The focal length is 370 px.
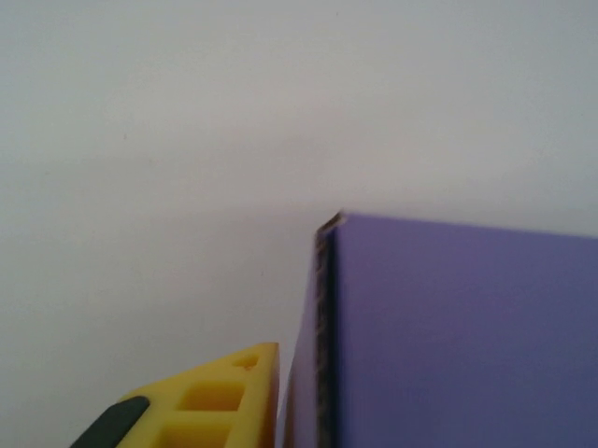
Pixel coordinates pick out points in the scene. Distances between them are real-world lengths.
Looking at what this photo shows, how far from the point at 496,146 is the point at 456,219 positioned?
0.067 meters

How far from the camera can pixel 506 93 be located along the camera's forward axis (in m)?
0.245

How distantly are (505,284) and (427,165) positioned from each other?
75 mm

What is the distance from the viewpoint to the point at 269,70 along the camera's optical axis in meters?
0.240

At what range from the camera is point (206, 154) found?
0.195 m

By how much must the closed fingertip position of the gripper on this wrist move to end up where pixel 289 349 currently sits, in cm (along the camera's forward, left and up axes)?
(4.9, 0.5, -1.4)

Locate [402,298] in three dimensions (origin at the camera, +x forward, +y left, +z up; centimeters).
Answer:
(15.1, -4.4, -3.1)

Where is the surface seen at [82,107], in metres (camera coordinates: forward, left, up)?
(0.208, 0.122, 0.067)

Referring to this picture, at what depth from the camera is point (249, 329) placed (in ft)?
0.477

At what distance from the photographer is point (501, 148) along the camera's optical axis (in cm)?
21.4

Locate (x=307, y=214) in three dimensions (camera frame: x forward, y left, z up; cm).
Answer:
(17.9, -0.6, 0.5)

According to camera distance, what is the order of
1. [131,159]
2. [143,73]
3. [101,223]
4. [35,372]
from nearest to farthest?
1. [35,372]
2. [101,223]
3. [131,159]
4. [143,73]

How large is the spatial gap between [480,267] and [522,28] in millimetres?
244

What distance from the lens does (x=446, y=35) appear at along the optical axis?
28.0 centimetres

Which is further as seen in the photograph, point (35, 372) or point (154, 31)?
point (154, 31)

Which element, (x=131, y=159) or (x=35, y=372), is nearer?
(x=35, y=372)

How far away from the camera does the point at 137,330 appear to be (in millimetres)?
142

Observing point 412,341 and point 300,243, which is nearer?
point 412,341

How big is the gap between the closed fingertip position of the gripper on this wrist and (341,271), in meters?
0.067

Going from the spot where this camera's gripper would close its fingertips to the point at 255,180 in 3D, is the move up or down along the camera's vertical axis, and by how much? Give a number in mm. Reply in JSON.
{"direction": "up", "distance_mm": 57}

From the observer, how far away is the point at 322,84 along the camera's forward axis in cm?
23.6

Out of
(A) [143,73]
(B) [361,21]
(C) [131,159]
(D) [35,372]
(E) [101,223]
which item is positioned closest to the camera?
(D) [35,372]

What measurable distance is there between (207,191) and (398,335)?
0.110 m

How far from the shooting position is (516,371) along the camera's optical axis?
0.464ft

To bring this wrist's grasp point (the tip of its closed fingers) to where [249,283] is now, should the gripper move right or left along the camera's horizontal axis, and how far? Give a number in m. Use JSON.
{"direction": "left", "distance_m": 0.022}

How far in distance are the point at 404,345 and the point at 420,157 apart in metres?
0.110

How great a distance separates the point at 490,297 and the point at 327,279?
0.233ft
